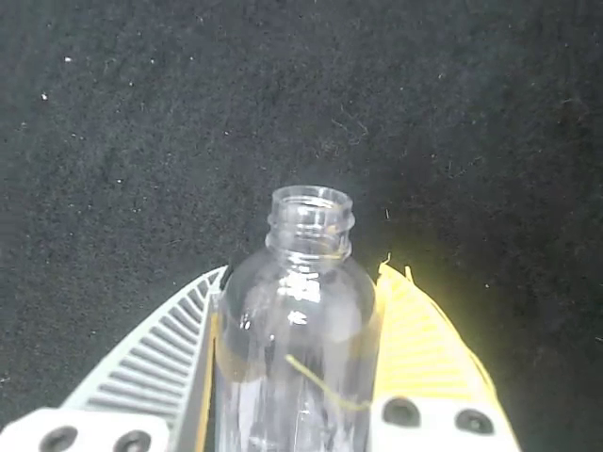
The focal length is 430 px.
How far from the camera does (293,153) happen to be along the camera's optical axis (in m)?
0.150

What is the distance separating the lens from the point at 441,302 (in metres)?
0.155

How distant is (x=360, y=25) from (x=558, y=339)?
12.8cm

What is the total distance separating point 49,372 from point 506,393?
0.186m

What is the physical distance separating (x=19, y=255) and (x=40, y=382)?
0.058 meters

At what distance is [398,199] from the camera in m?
0.149

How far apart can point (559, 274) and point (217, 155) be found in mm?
126

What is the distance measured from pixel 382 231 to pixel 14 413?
0.603ft

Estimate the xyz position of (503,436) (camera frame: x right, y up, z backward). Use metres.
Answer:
(0.038, -0.038, -0.077)

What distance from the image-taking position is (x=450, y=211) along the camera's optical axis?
147 millimetres

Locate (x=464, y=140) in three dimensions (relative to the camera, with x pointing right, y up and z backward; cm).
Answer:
(5.7, 2.6, -14.1)

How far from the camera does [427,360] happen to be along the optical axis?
98 millimetres

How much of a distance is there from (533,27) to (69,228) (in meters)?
0.176

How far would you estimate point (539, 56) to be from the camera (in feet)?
0.435

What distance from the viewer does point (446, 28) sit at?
0.135 m

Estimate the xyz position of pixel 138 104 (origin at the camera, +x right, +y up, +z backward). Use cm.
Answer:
(-5.4, 4.1, -15.3)

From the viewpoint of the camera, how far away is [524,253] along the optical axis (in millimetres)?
147

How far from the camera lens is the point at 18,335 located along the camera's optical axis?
0.183 meters
